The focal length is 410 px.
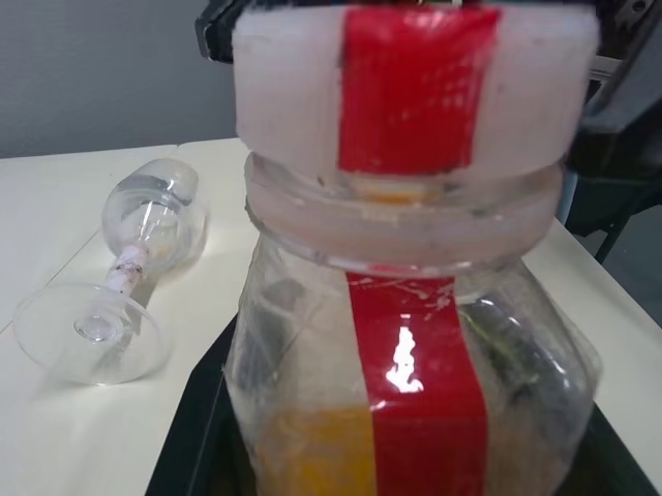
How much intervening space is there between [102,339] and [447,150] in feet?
0.792

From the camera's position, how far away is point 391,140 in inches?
2.70

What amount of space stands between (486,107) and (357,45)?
0.024 m

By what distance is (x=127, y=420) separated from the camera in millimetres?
206

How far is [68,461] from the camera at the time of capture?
19.1 centimetres

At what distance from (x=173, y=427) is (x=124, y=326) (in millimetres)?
209

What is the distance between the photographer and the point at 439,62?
2.50 inches

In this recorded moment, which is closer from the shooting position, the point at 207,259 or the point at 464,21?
the point at 464,21

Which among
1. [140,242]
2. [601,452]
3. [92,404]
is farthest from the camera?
[140,242]

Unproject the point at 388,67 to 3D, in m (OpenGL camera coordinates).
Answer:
(0.009, 0.029, -0.064)

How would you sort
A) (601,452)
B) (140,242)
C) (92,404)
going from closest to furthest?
(601,452), (92,404), (140,242)

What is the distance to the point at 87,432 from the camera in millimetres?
203

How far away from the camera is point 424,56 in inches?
2.48

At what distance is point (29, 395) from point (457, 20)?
0.884 feet

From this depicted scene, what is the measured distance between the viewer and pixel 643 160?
0.073m

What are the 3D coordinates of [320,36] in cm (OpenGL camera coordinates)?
(-0.2, 3.5, -6.6)

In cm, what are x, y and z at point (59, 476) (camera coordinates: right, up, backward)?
(-12.3, -10.2, -18.5)

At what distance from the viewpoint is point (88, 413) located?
0.691ft

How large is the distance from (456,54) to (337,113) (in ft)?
0.068

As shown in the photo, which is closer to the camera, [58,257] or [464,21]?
[464,21]

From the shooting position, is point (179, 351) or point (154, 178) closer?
point (179, 351)

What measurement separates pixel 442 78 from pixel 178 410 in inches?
2.60

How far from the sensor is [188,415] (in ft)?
0.200
